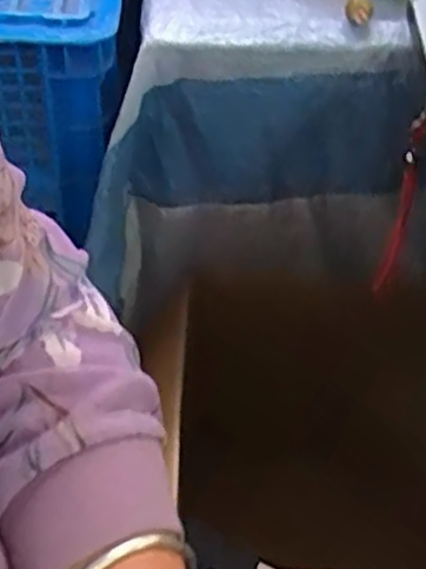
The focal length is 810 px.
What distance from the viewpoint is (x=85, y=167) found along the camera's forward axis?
650mm

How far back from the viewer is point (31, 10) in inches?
23.62

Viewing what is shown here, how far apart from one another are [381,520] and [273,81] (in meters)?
0.553

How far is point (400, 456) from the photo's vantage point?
2.978 feet

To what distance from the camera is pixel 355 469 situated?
0.936 metres

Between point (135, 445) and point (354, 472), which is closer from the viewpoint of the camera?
point (135, 445)

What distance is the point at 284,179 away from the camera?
2.213 feet

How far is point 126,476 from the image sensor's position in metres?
0.329

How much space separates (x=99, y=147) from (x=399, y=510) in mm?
541

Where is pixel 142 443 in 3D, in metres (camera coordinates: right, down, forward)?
(-0.028, 0.064, 0.344)

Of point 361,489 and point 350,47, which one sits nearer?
point 350,47

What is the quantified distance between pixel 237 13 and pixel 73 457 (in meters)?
0.398

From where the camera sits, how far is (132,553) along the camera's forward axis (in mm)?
311

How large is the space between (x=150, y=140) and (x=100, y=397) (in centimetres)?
35.3

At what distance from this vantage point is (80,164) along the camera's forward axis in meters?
0.649

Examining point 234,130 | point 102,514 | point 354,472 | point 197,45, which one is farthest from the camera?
point 354,472

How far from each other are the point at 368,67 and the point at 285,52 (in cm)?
6.8

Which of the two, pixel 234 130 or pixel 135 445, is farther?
pixel 234 130

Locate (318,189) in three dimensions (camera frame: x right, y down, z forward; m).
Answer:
(0.089, -0.081, 0.680)

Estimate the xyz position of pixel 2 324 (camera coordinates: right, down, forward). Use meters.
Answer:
(-0.088, 0.016, 0.348)

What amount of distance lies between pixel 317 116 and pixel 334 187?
74 mm

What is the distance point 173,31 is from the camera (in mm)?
590

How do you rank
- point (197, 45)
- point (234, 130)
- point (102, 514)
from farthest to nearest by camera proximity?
point (234, 130) > point (197, 45) > point (102, 514)
